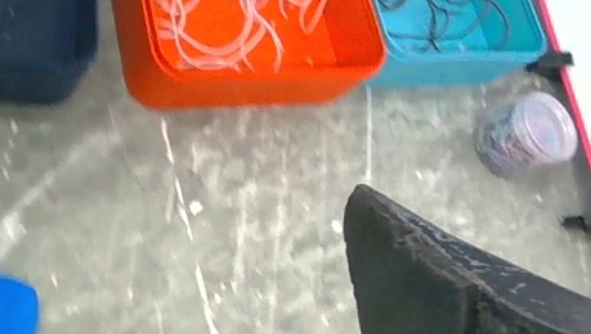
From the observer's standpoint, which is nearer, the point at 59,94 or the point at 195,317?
the point at 59,94

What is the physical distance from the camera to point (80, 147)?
408 mm

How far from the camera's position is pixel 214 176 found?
0.456 meters

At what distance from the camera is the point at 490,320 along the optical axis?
8.5 centimetres

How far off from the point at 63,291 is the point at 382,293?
0.982 ft

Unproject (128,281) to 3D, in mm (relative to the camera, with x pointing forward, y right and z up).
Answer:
(402, -103, -70)

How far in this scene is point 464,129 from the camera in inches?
23.81

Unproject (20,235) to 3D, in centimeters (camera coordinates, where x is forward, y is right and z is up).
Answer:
(37.4, -16.1, -4.1)

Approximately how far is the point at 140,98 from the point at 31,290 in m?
0.148

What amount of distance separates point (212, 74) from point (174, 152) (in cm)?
6.4

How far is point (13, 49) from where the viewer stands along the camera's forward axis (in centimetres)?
39.9

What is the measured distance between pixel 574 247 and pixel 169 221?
382 mm

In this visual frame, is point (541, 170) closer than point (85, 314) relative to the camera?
No

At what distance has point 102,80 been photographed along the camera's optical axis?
0.431 metres

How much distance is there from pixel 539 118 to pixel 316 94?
0.641 ft

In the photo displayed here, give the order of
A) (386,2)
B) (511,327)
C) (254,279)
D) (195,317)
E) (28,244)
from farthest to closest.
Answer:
1. (386,2)
2. (254,279)
3. (195,317)
4. (28,244)
5. (511,327)

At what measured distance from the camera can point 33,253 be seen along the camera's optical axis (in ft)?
1.229

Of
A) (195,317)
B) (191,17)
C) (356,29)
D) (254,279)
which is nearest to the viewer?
(195,317)

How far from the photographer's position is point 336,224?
499 mm

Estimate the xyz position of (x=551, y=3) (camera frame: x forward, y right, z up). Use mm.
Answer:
(694, 251, 164)

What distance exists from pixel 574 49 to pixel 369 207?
0.606 m

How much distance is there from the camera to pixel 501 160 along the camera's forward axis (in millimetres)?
593

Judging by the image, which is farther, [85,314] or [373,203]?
[85,314]
